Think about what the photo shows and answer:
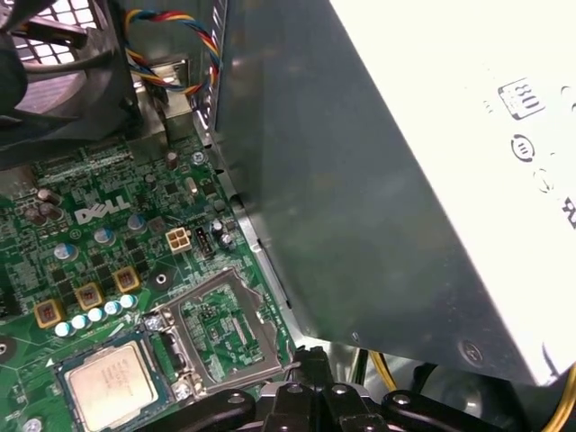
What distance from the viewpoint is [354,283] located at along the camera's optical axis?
0.117 meters

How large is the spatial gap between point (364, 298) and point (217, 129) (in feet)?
0.429

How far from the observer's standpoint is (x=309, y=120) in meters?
0.102

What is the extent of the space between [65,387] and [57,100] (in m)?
0.126

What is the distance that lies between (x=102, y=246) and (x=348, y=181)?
144mm

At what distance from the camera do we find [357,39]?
7.4 centimetres

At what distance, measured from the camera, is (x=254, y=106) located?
5.39 inches

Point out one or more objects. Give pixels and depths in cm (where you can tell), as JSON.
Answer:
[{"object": "grey power supply", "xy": [378, 180], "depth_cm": 8.4}, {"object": "fan", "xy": [54, 63]}, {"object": "cpu", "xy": [112, 382], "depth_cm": 16.3}]

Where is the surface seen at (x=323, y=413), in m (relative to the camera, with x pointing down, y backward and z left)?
(0.057, -0.105, -0.010)

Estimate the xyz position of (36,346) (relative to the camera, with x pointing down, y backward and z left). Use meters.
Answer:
(0.059, -0.165, 0.118)

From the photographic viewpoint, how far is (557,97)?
0.274ft

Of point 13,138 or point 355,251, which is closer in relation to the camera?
point 355,251

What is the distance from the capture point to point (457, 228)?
2.68 inches

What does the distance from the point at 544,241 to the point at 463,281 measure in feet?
0.062

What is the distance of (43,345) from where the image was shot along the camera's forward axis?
0.543 ft

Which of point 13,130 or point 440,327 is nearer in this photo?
point 440,327

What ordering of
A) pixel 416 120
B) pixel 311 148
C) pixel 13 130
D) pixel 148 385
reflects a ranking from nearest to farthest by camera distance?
pixel 416 120 < pixel 311 148 < pixel 13 130 < pixel 148 385

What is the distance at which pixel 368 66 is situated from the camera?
0.239ft
